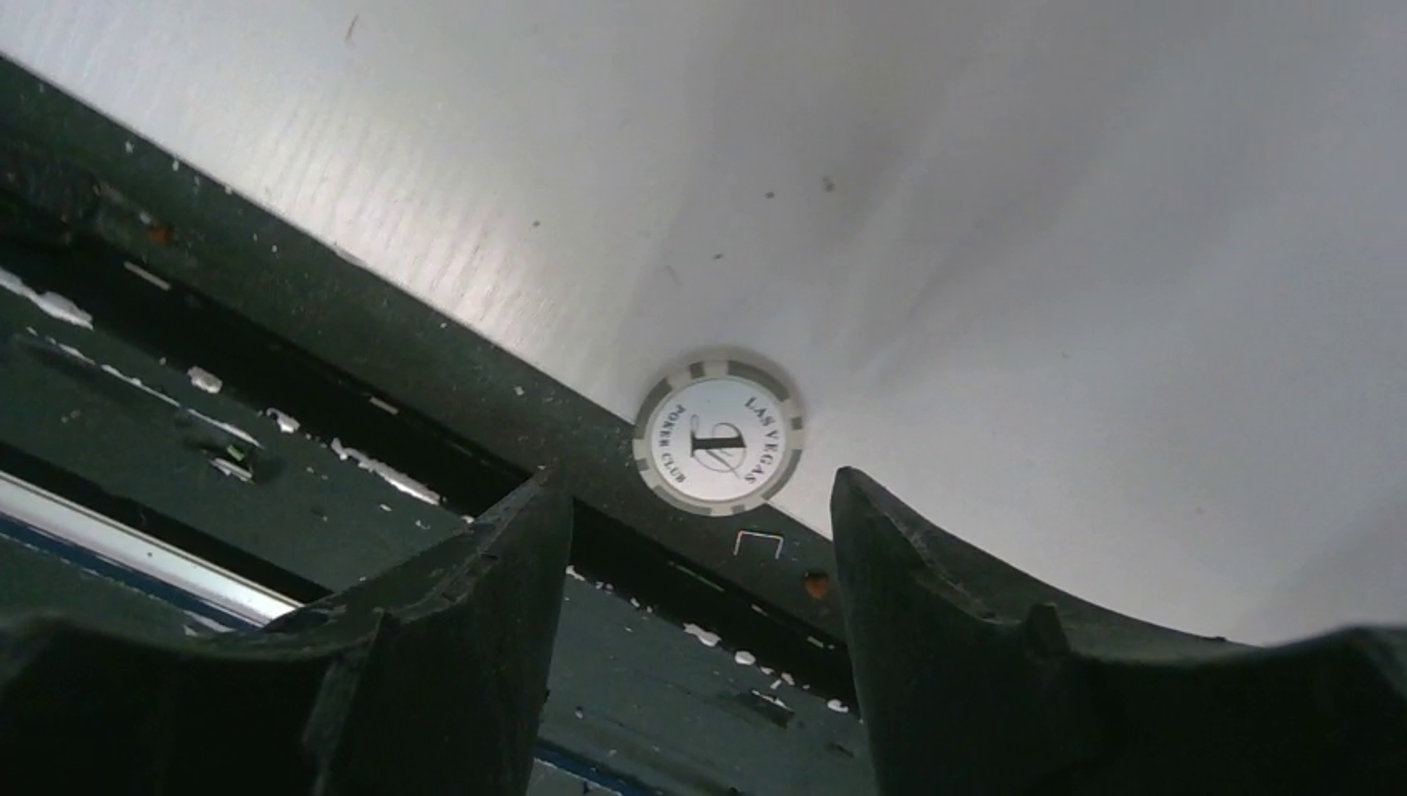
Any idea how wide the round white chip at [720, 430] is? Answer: I'd say 4.0 cm.
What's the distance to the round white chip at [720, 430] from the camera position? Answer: It's 17.0 cm away.
